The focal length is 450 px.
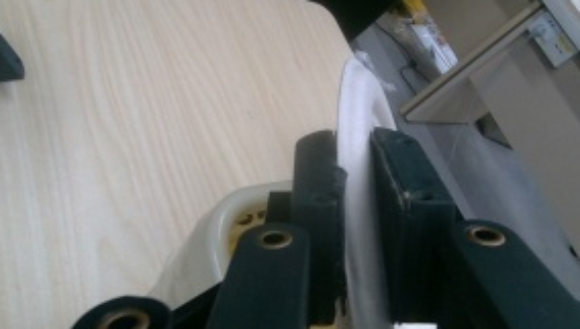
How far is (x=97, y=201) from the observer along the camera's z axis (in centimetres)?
29.7

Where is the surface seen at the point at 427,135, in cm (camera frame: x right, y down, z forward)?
(58.2, -12.1, 184.3)

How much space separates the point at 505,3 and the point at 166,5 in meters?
1.428

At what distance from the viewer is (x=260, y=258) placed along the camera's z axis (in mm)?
66

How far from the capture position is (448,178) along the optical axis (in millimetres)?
1761

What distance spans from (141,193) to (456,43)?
1594 mm

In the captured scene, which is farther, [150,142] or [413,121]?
[413,121]

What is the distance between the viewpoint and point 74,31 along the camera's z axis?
0.350 metres

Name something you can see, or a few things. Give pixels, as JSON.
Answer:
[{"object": "clear plastic lid", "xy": [360, 109]}]

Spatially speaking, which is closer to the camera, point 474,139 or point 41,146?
point 41,146

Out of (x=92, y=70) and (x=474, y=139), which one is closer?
(x=92, y=70)

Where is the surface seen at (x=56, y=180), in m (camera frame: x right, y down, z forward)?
(-0.148, 0.010, 0.288)

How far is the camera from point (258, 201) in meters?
0.182

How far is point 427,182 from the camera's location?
8.0 cm

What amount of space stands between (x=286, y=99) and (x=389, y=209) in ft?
1.258

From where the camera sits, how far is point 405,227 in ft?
0.245

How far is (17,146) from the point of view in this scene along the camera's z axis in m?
0.286

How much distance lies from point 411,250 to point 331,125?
40.5 centimetres
